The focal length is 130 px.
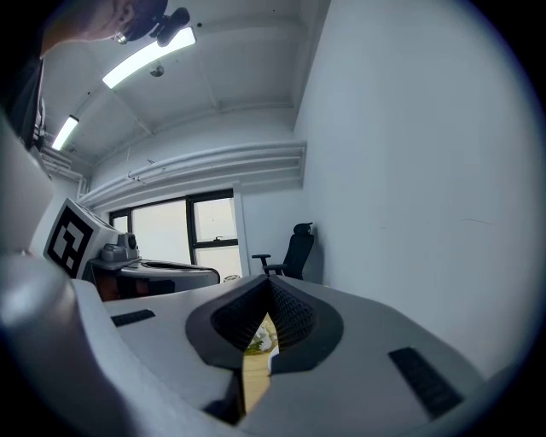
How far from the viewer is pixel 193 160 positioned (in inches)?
58.34

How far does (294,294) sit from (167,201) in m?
2.89

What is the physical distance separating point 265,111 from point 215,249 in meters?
2.56

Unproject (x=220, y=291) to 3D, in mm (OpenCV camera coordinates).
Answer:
(-32, 50, 73)

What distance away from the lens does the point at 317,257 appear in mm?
1611

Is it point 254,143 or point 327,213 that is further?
point 254,143

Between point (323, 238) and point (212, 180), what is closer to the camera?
point (323, 238)

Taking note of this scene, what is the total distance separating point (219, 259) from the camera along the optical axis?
2075mm

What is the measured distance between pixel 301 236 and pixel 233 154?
1.36m

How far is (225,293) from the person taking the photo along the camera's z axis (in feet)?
0.23

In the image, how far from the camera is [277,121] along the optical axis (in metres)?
1.88

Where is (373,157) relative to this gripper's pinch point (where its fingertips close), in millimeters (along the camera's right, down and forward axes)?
(569, -365, 455)

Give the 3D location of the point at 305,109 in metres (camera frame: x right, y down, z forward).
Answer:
(0.417, -1.230, 1.241)

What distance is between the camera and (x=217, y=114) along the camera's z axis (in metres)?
1.85

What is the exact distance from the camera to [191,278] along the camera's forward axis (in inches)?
4.49

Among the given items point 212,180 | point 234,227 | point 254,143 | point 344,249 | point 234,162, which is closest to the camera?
point 344,249

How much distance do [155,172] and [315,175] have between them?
7.208 feet

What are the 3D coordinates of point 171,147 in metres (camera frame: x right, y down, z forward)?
(-1.743, -1.183, 1.784)

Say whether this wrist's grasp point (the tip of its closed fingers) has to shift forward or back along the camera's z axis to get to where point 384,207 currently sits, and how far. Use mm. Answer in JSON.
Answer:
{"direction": "forward", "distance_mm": 443}

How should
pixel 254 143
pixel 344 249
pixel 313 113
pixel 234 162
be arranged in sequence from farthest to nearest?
pixel 234 162 → pixel 254 143 → pixel 313 113 → pixel 344 249

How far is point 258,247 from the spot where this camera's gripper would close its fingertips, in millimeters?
1794

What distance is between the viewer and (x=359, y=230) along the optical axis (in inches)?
30.52

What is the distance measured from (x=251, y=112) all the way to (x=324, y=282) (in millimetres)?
2838

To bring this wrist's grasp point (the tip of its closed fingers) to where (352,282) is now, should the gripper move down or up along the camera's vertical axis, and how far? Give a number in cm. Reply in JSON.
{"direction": "down", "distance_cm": 49.1}

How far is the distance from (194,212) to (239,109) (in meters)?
2.00

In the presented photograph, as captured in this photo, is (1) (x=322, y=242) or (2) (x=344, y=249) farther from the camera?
(1) (x=322, y=242)

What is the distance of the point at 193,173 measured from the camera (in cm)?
184.4
